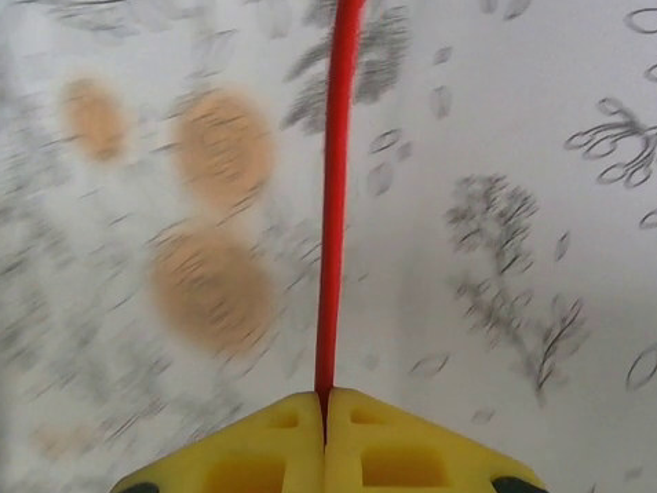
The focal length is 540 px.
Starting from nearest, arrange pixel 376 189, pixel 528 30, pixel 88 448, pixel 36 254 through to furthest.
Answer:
pixel 528 30, pixel 376 189, pixel 36 254, pixel 88 448

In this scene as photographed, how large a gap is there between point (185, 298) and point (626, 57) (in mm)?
119

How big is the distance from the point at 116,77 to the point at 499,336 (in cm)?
11.2

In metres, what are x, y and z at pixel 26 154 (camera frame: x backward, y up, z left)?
(-0.152, 0.026, 0.087)

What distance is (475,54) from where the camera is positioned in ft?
0.339

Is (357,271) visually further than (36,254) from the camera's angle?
No

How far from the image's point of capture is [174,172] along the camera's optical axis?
13.7 centimetres

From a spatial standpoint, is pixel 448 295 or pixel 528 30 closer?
pixel 528 30

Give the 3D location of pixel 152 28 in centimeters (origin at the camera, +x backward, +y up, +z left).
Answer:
(-12.4, 5.2, 4.2)

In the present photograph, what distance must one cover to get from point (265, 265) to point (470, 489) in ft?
0.277

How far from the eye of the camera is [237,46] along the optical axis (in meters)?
0.119

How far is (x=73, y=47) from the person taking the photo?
133 millimetres

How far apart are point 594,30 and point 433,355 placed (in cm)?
7.8

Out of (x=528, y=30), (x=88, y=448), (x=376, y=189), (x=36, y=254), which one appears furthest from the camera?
(x=88, y=448)

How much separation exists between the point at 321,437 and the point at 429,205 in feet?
0.194

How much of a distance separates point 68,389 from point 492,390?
140 millimetres

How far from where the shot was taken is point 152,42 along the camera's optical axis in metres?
0.125

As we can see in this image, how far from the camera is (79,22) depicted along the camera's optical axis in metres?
0.130

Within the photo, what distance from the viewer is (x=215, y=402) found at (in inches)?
6.37

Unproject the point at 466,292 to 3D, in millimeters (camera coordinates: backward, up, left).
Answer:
(-122, -10, -31)

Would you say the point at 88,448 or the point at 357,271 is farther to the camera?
the point at 88,448

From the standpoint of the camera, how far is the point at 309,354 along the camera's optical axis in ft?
0.471

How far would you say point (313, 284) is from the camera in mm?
135
